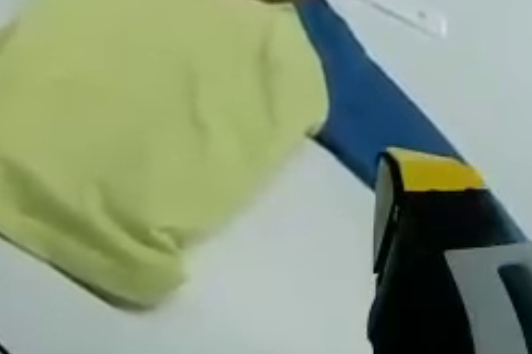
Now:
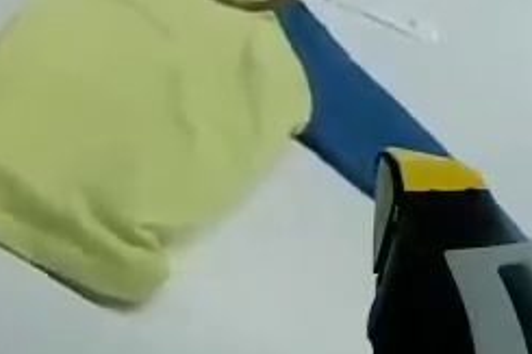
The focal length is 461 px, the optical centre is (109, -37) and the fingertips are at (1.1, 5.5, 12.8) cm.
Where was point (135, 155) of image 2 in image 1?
[148, 152]
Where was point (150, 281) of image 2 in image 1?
[164, 284]
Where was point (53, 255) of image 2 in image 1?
[69, 256]
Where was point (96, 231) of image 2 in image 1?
[111, 232]
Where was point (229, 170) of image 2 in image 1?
[242, 169]
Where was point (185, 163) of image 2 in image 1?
[199, 162]
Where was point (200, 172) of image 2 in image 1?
[214, 171]
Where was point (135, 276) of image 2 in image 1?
[149, 279]
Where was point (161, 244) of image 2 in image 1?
[178, 246]
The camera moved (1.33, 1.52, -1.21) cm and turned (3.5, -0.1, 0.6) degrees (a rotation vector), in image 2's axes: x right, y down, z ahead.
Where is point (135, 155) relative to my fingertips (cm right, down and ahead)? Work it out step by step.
Match in image 1: (148, 152)
Lens distortion: large, but it mostly cancels out here
With the camera's turn undone = (148, 152) rotated by (-3.5, 0.1, -0.6) degrees = (152, 185)
Disparity in y = 185 - 155 = 30 px
Pixels from centre = 185 - (-37) = 222 px
Depth = (focal length * move down - pixels from centre * move ahead) / disparity = (461 * 1.52 - 222 * (-1.21)) / 30 = (700.72 - (-268.62)) / 30 = 969.34 / 30 = 32.3 cm
Right of the camera ~ 1.9 cm
Down from the camera ~ 14.4 cm
From the fingertips = (right, down, depth) - fingertips = (1.9, 14.4, 32.3) - (1.1, 5.5, 12.8) = (0.8, 8.9, 19.5) cm
Would closing now pinch that exact spot? no
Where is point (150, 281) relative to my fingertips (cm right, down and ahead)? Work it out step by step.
Match in image 1: (164, 284)
Lens distortion: too large to triangulate
Depth ~ 23.4 cm
Right of the camera ~ 2.5 cm
Down from the camera ~ 19.7 cm
From the fingertips = (right, down, depth) - fingertips = (2.5, 19.7, 23.4) - (1.1, 5.5, 12.8) = (1.4, 14.2, 10.6) cm
Would closing now pinch that exact spot? no
